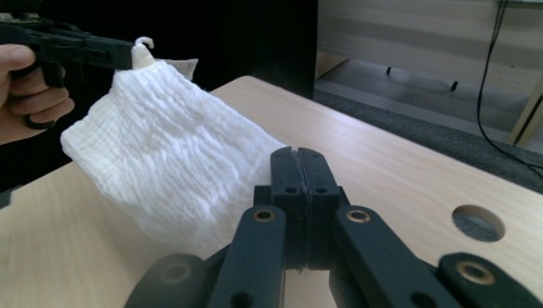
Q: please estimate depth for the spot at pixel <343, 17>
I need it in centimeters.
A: Approx. 146.0 centimeters
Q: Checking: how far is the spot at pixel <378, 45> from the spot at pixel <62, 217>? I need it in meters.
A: Approx. 1.483 meters
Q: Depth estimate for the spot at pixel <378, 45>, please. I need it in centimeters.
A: Approx. 142.7 centimeters
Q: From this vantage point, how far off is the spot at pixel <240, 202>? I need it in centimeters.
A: Approx. 17.1 centimeters
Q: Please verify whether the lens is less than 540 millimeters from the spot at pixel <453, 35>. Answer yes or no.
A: No
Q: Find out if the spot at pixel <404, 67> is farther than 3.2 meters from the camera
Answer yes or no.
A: No
